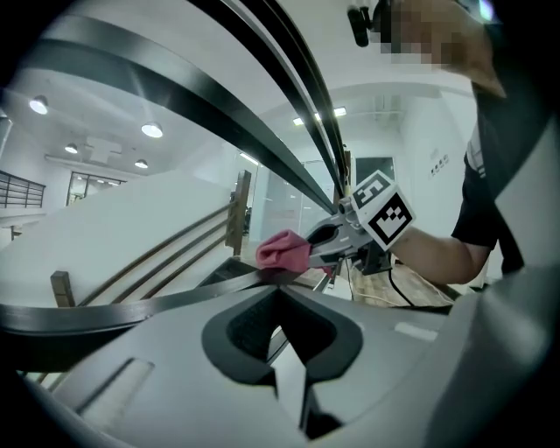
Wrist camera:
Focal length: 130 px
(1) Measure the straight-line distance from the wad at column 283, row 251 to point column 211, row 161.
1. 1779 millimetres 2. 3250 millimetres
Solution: 2.
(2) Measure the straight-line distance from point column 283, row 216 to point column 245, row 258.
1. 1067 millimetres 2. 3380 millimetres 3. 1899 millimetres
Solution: 3.
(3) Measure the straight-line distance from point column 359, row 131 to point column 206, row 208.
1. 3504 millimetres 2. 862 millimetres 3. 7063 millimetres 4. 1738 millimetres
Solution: 1.
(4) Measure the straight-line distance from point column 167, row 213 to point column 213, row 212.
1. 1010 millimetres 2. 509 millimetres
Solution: 2.
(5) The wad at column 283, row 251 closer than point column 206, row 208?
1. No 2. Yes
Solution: 2.
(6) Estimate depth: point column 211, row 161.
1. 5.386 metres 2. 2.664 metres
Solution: 2.
